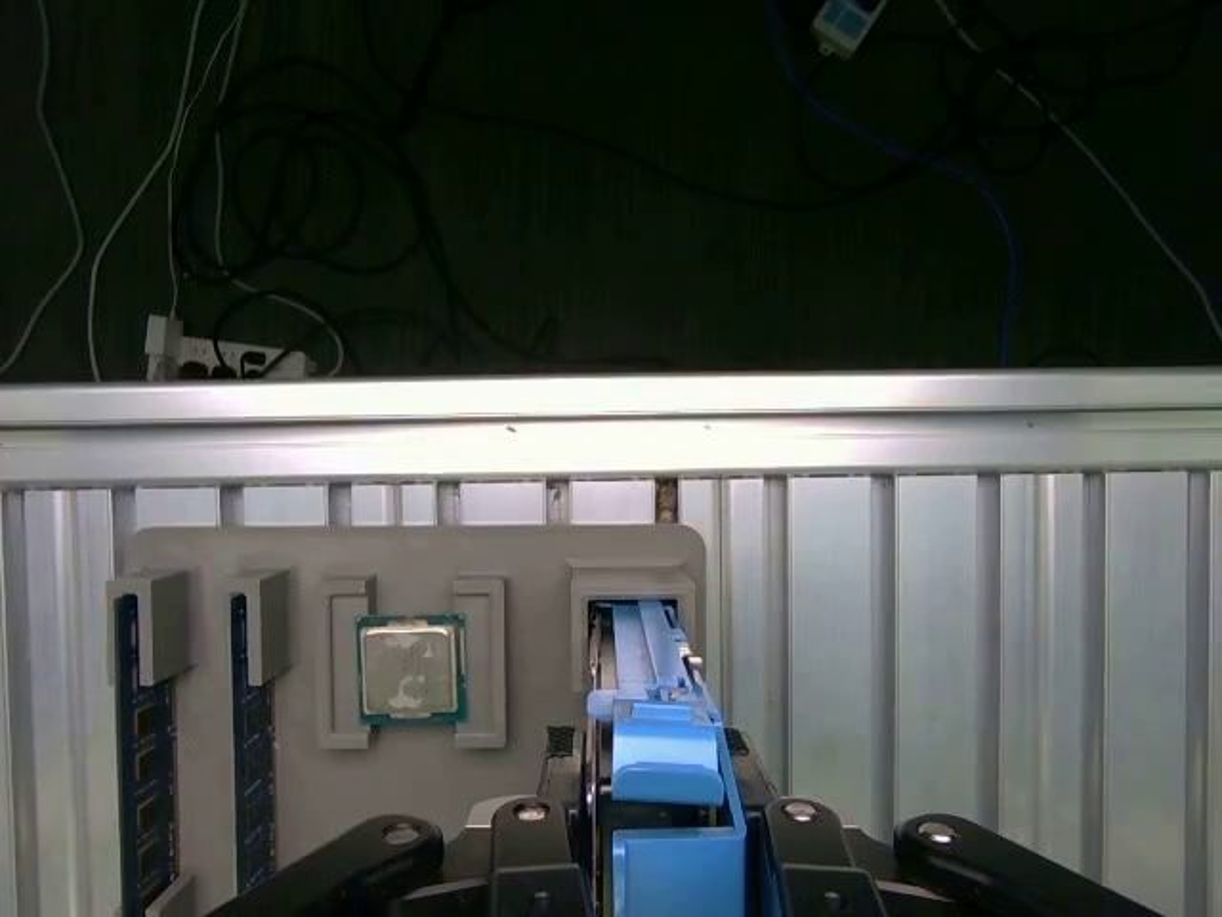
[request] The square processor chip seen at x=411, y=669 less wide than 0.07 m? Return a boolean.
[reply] true
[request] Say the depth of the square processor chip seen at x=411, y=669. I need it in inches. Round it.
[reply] 10 in, roughly.
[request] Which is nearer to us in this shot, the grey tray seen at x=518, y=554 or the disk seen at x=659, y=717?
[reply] Pretty sure it's the disk.
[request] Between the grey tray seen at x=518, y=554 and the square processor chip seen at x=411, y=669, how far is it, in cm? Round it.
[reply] The distance is about 5 cm.
